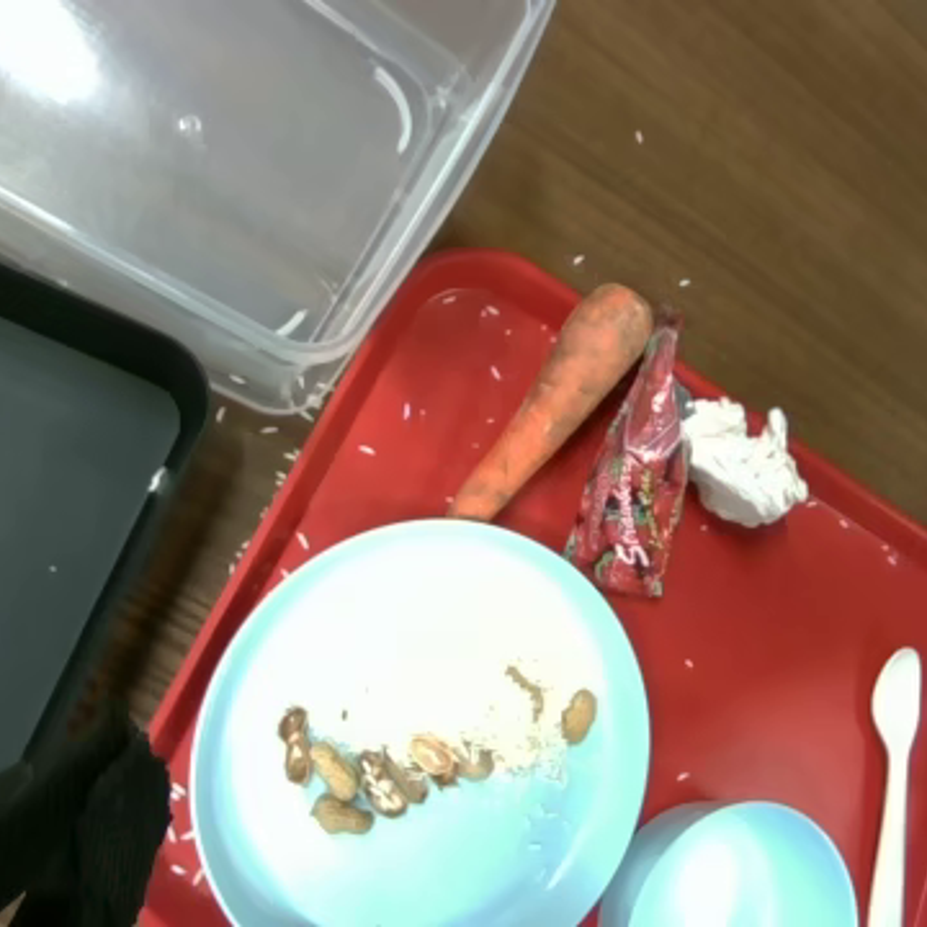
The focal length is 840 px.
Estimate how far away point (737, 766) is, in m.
0.407
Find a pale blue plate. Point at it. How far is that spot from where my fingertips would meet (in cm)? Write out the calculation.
Where the fingertips would meet: at (554, 761), depth ≈ 9.5 cm
Pale blue plate: at (500, 853), depth ≈ 34.8 cm
Ahead = object depth - fingertip depth = 34.8 - 9.5 = 25.3 cm
Right of the fingertips ≈ -2.5 cm
Down from the fingertips ≈ 12.8 cm
Distance = √(ahead² + right² + down²) = √(25.3² + (-2.5)² + 12.8²) = 28.5 cm
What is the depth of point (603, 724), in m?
0.371
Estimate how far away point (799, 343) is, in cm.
46.3
